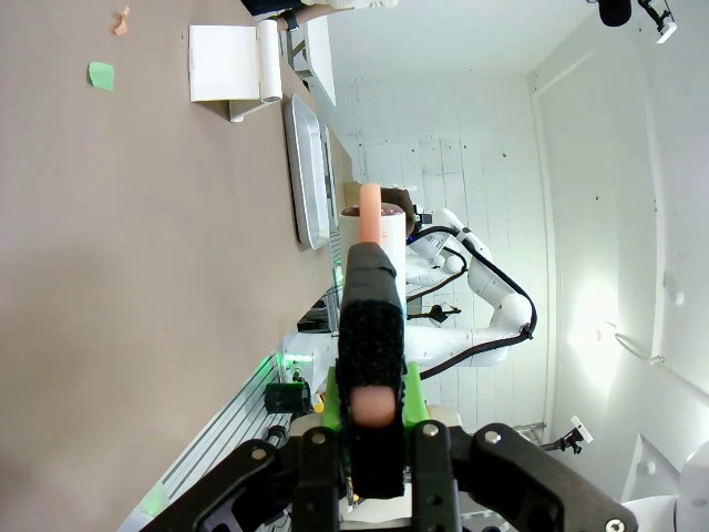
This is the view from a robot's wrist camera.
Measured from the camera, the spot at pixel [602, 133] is 267.9 cm away.
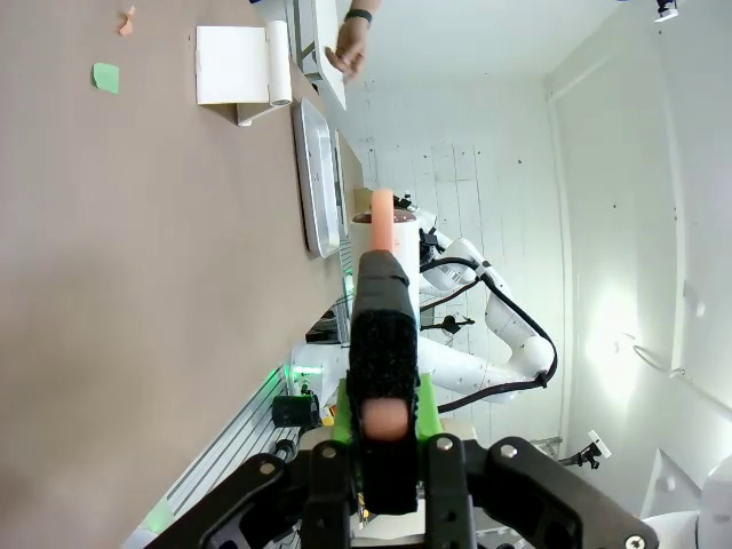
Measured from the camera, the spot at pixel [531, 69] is 354.8 cm away.
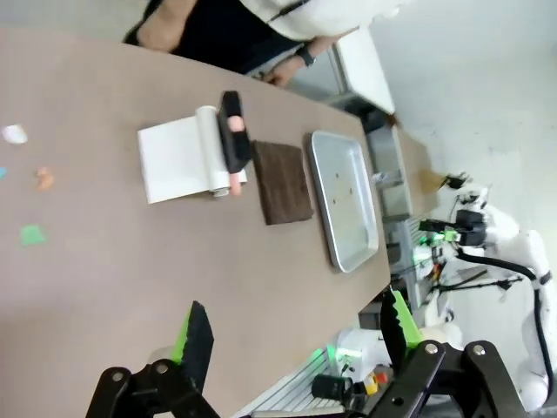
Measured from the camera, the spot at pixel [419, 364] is 8.5 cm away.
